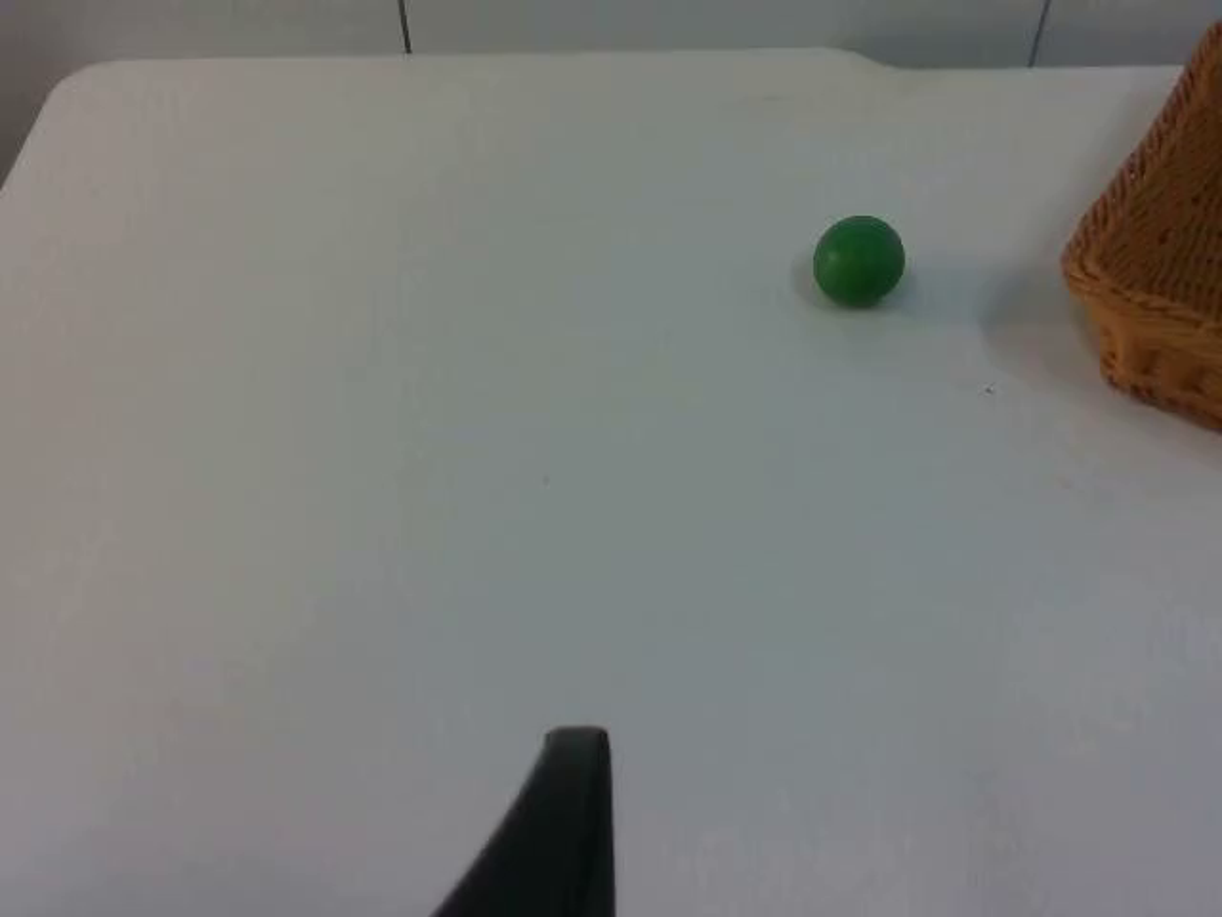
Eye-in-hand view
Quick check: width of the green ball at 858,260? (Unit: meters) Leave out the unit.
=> 0.044
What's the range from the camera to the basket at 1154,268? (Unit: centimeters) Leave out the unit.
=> 58.1
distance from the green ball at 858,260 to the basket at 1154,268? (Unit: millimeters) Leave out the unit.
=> 147
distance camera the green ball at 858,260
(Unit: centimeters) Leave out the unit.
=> 56.9
